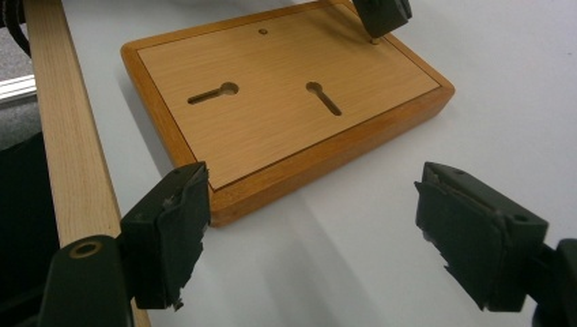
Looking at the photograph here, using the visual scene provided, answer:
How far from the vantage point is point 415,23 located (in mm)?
260

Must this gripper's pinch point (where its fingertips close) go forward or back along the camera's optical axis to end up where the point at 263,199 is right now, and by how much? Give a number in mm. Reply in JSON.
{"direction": "forward", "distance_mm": 30}

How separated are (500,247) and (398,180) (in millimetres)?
107

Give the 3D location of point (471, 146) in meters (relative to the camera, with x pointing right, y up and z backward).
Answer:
(0.119, 0.011, -0.191)

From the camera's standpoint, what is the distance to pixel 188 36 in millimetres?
185

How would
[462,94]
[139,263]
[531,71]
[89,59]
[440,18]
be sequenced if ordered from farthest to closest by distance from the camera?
1. [440,18]
2. [531,71]
3. [462,94]
4. [89,59]
5. [139,263]

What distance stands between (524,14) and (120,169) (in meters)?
0.38

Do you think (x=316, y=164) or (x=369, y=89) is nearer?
(x=316, y=164)

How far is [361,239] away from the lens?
149 mm

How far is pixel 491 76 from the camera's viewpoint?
23.3 cm

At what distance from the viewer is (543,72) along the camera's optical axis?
24.3 cm

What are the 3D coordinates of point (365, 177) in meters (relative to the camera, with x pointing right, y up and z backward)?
(0.044, -0.008, -0.168)

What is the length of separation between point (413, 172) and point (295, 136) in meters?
0.08

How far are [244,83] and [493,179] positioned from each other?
0.16m

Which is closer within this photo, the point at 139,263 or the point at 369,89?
the point at 139,263

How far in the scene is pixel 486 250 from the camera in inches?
2.67

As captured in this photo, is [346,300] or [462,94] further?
[462,94]

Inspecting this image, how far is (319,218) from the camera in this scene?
152 mm

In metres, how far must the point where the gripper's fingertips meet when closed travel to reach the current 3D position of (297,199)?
0.05

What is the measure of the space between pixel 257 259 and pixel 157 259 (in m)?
0.08

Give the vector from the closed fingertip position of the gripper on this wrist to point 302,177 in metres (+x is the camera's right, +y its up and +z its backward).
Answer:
(-0.001, -0.001, -0.036)

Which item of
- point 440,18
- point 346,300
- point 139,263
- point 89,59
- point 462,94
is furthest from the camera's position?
point 440,18

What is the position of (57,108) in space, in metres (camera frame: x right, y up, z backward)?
(-0.149, 0.035, -0.189)

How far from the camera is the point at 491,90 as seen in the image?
22.4 centimetres

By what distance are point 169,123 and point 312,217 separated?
0.283 ft

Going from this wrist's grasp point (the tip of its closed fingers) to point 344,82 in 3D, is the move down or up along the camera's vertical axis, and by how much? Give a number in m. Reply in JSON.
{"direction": "up", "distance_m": 0.055}

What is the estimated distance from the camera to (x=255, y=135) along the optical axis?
0.487 ft
